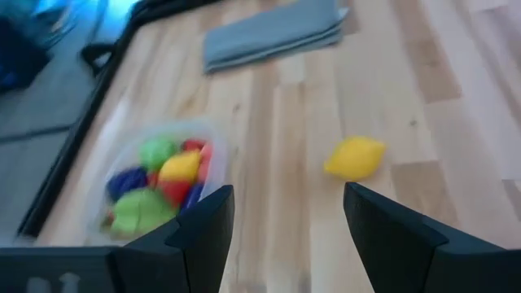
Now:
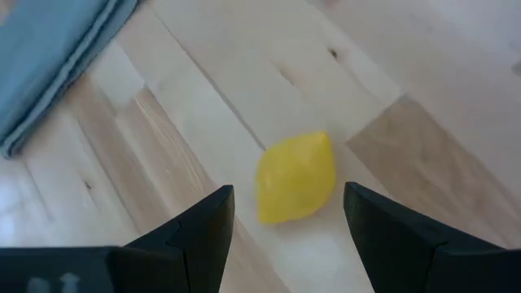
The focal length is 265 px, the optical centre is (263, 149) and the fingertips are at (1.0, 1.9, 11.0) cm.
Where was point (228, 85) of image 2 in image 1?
[346, 105]
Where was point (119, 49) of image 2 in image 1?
[302, 58]
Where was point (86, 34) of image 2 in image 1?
[290, 43]
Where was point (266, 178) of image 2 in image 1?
[341, 150]
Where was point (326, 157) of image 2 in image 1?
[377, 156]
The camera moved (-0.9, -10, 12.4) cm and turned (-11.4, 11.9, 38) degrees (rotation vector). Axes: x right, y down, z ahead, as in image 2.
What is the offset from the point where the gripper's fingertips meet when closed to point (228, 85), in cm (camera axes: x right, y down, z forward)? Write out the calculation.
Same point in image 1: (346, 105)
Lens distortion: small
With the camera's turn undone = (346, 105) rotated by (11.4, -11.9, -38) degrees = (233, 27)
Parallax in y = 27 - 85 = -58 px
Pixels from centre = 27 - 149 = -122 px
Depth = (focal length * move down - pixels from centre * move ahead) / parallax = (265 * (-10) - (-122) * 12.4) / (-58) = (-2650 - (-1512.8)) / (-58) = -1137.2 / (-58) = 19.6 cm
Right of the camera = (x - centre x) * depth / focal length = (228 - 263) * 19.6 / 265 = -2.6 cm
Down from the camera = (y - centre y) * depth / focal length = (85 - 149) * 19.6 / 265 = -4.7 cm
From the fingertips = (right, down, depth) - fingertips = (-2.6, -4.7, 19.6) - (1.0, 1.9, 11.0) = (-3.6, -6.6, 8.6) cm
Between the fingers? no
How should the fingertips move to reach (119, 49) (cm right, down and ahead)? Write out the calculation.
Same point in image 1: (302, 58)
Lens distortion: small
With the camera's turn undone = (302, 58) rotated by (11.4, -11.9, -38) degrees = (162, 9)
Parallax in x = 162 - 119 = 43 px
Pixels from centre = 162 - 263 = -101 px
Depth = (focal length * move right - pixels from centre * move ahead) / parallax = (265 * (-0.9) - (-101) * 12.4) / 43 = (-238.5 - (-1252.4)) / 43 = 1013.9 / 43 = 23.6 cm
Right of the camera ~ -13.0 cm
Down from the camera ~ -9.0 cm
From the fingertips = (right, down, depth) - fingertips = (-13.0, -9.0, 23.6) - (1.0, 1.9, 11.0) = (-14.0, -10.9, 12.6) cm
Between the fingers? no
